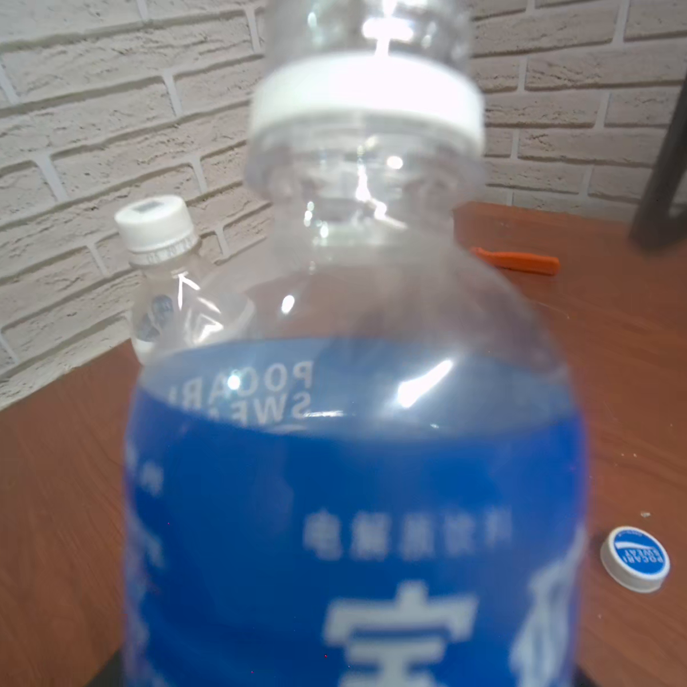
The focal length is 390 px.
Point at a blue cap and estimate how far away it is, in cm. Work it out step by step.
Pixel: (635, 559)
Edge pixels: (618, 583), (652, 535)
Apparent span = √((652 - 618)² + (583 - 535)²) = 59 px
True span ≈ 3.5 cm
Depth = focal length × true span / apparent span = 390 × 3.5 / 59 = 23.1 cm
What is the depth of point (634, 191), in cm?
57.0
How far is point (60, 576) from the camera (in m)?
0.287
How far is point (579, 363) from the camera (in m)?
0.362
